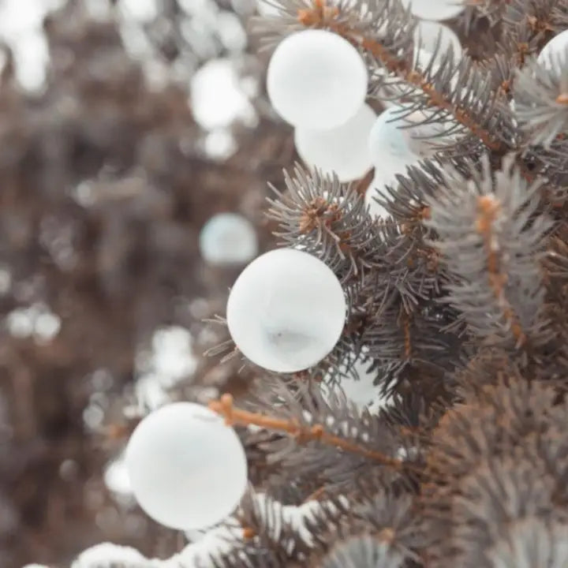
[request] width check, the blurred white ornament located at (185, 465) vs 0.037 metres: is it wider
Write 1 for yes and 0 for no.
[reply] 1
